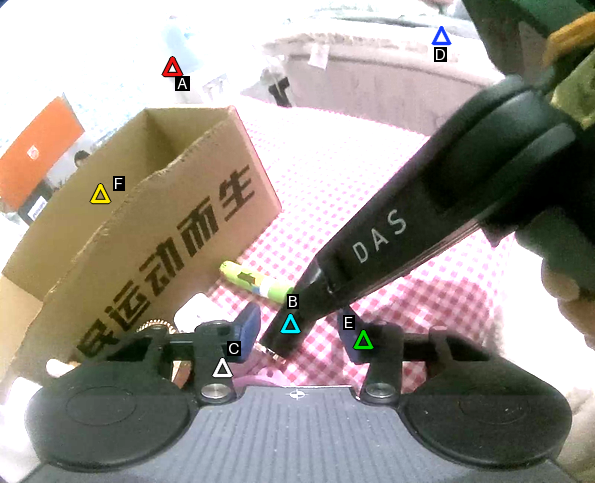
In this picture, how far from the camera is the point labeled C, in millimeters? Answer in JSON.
{"result_mm": 72}
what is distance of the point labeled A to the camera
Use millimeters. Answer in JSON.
{"result_mm": 1337}
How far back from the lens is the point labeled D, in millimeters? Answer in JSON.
{"result_mm": 332}
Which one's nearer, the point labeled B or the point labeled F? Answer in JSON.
{"result": "point labeled B"}
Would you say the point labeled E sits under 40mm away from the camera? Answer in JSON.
{"result": false}
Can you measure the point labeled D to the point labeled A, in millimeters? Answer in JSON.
{"result_mm": 1625}
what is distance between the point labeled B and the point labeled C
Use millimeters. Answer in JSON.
{"result_mm": 57}
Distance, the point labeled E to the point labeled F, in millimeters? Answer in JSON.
{"result_mm": 332}
